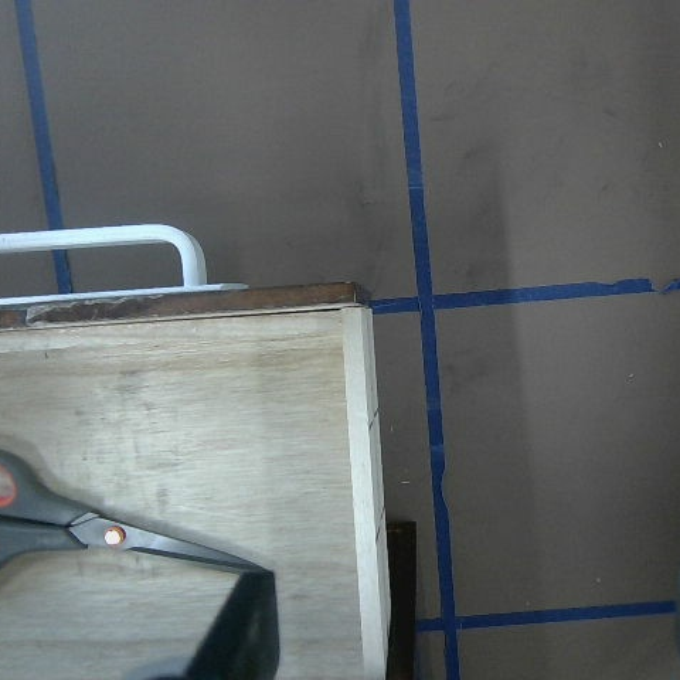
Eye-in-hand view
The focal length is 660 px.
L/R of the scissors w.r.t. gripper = left
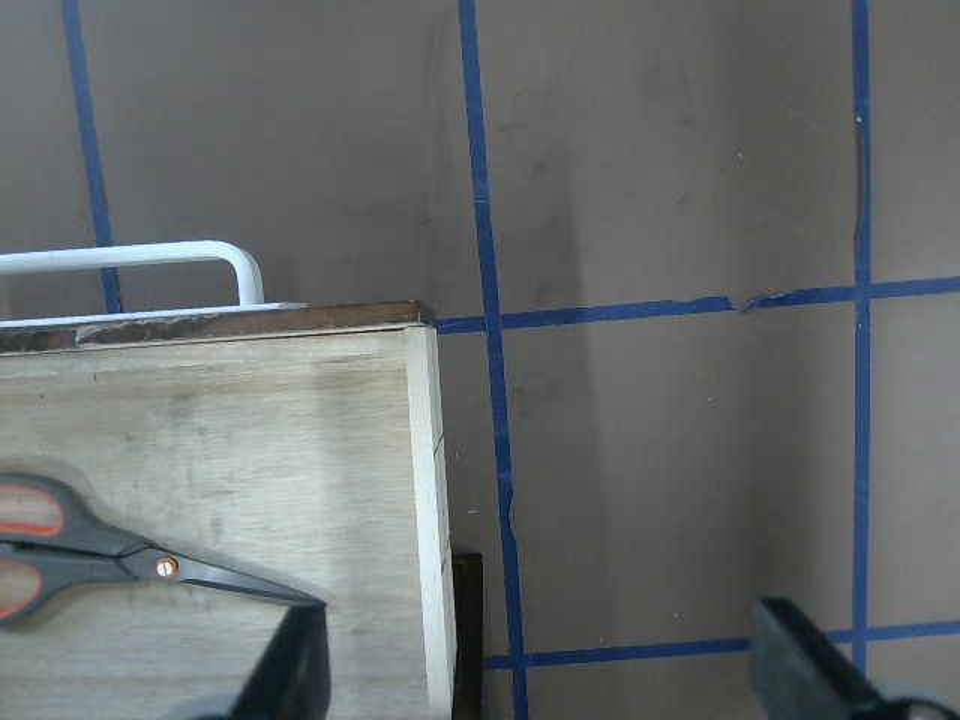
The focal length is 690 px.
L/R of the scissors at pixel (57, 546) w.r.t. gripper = left
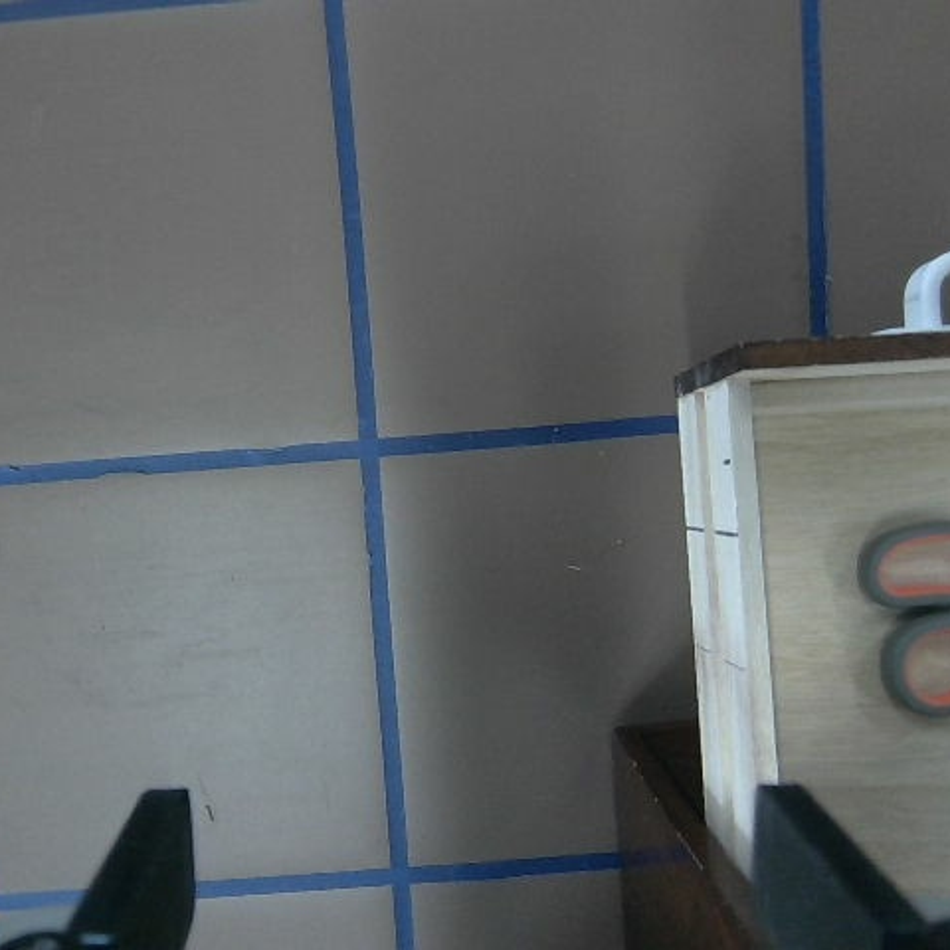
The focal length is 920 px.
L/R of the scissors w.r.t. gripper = right
